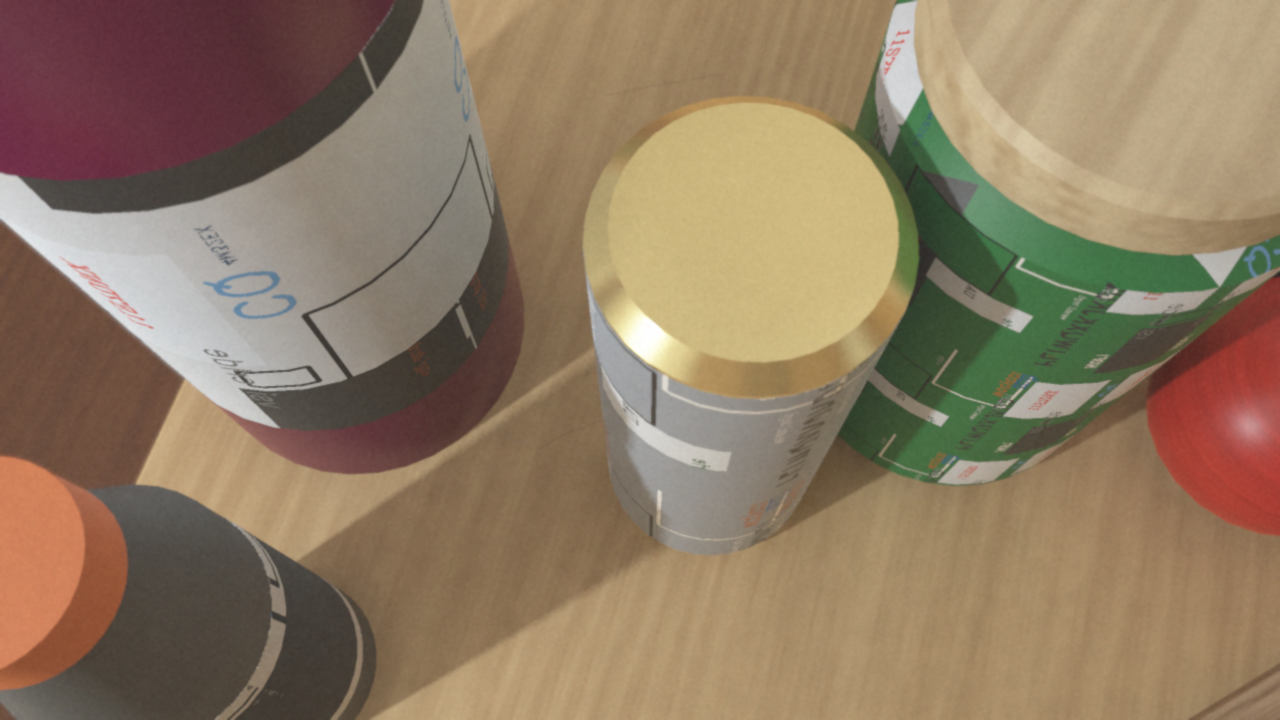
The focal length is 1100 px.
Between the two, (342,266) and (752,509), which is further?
(752,509)

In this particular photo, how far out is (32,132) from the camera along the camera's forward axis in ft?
0.455

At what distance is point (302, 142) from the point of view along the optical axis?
0.523ft

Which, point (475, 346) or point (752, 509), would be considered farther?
point (475, 346)

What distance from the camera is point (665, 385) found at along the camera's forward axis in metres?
0.171

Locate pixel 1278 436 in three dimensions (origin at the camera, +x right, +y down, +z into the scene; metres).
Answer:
(0.142, 0.017, 0.244)

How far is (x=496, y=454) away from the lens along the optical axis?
0.972 ft

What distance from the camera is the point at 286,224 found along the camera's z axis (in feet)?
0.568

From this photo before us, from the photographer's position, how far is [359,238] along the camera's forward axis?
18.9 cm

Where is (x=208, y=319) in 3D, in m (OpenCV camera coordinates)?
(-0.076, -0.007, 0.195)

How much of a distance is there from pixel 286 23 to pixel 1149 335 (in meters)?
0.147

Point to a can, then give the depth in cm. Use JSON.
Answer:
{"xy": [738, 309], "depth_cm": 16.5}

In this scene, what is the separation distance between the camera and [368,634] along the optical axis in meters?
0.273

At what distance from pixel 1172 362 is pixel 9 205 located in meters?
0.247

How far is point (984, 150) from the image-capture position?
168 mm

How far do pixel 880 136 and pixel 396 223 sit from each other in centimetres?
8.7

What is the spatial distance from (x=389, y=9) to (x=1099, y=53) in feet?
0.345

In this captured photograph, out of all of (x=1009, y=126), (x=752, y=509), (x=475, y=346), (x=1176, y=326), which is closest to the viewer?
(x=1009, y=126)
